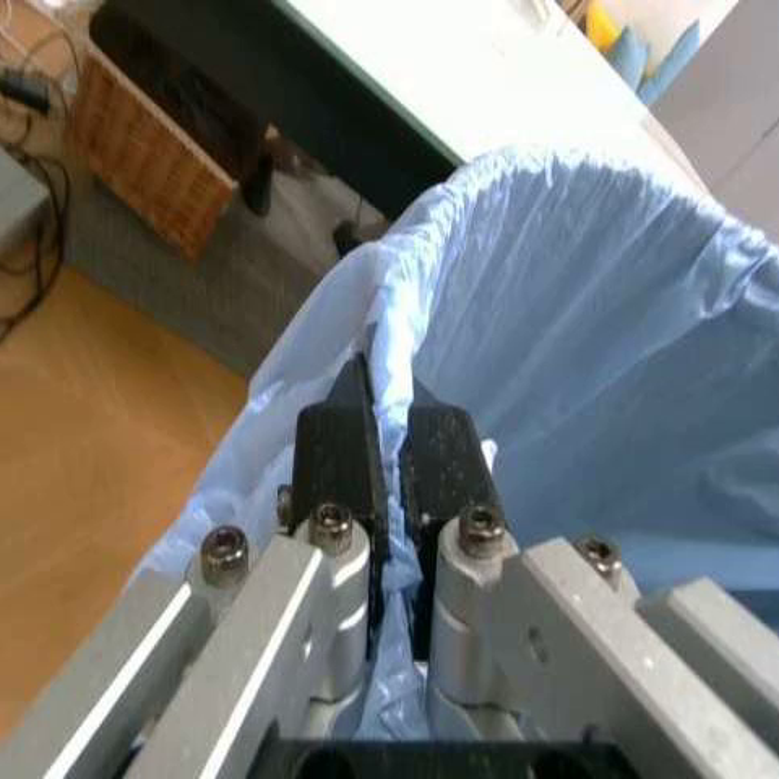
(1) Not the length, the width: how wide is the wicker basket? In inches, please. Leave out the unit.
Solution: 6.9
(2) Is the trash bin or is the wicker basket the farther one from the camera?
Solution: wicker basket
